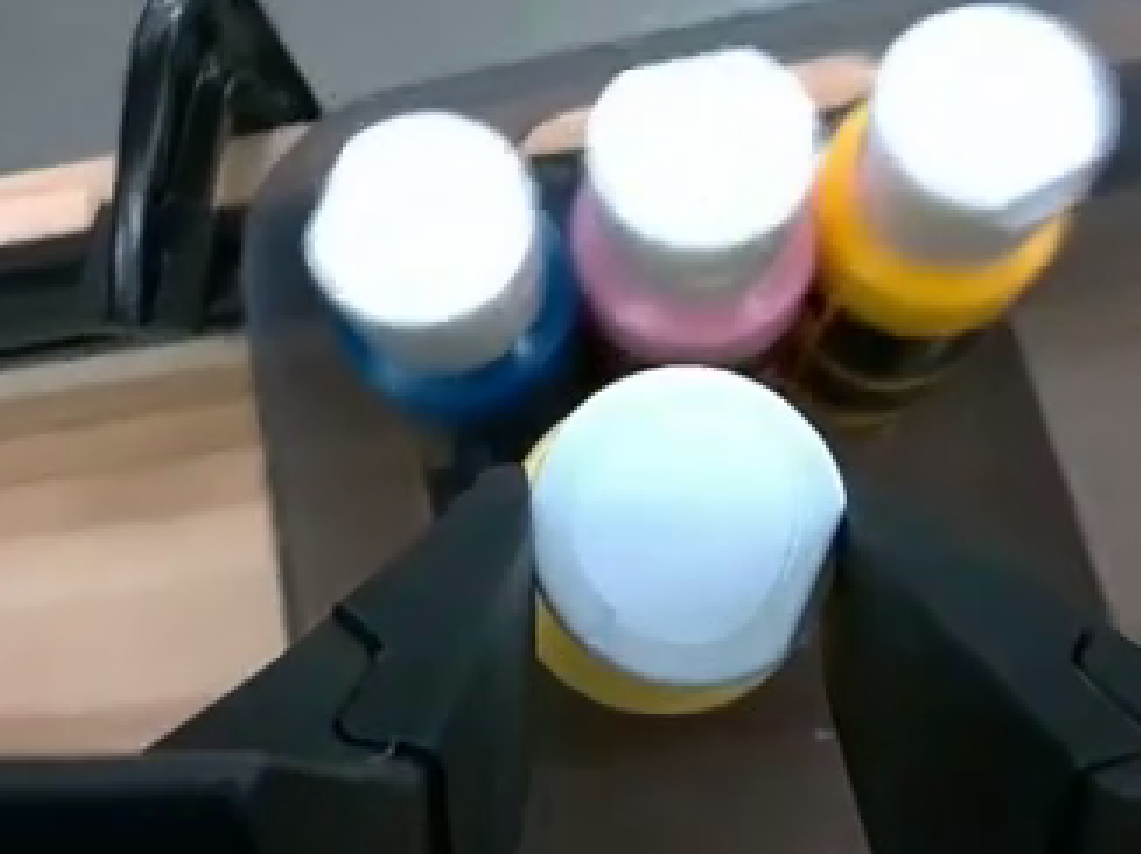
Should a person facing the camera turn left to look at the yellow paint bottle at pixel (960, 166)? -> yes
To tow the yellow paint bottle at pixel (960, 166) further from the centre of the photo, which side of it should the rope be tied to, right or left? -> right
